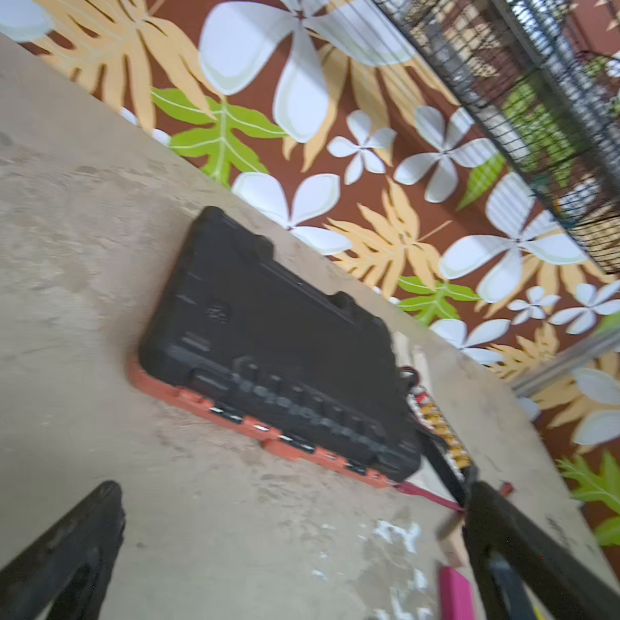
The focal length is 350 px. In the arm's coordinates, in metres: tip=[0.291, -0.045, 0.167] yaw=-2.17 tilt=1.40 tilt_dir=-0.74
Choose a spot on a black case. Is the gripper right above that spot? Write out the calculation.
Black case: at (280, 350)
Spot straight below the gripper: (98, 619)
Error right in the picture ≈ 0.057 m
Error up in the picture ≈ 0.154 m
Picture right, in the arm's axes = (cos(yaw), sin(yaw)) = (cos(-2.17), sin(-2.17)) = (-0.564, -0.826)
Picture up, in the arm's axes = (-sin(yaw), cos(yaw)) = (0.826, -0.564)
Move = error right * picture right + error up * picture up = 0.057 * (-0.564, -0.826) + 0.154 * (0.826, -0.564) = (0.095, -0.134) m
Target = tip + move = (0.291, -0.045) + (0.095, -0.134) = (0.386, -0.179) m
Distance to move = sqrt(0.095^2 + (-0.134)^2) = 0.164 m
Lined up (within 0.02 m)? 0.164 >= 0.02, so no
